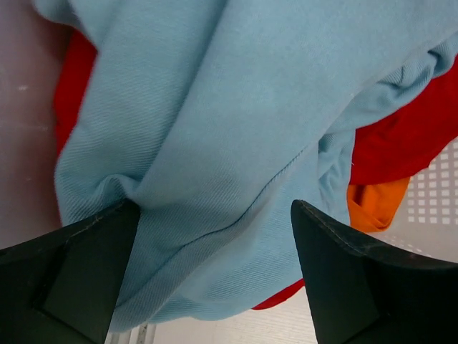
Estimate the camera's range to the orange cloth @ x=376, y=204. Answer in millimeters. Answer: about 348 mm
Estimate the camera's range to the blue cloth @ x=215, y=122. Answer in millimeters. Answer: about 122 mm
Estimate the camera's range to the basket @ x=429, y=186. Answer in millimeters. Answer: about 329 mm
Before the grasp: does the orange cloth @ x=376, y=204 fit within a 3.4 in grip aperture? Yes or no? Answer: yes
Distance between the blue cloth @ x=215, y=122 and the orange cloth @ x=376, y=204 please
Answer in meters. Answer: about 0.304 m
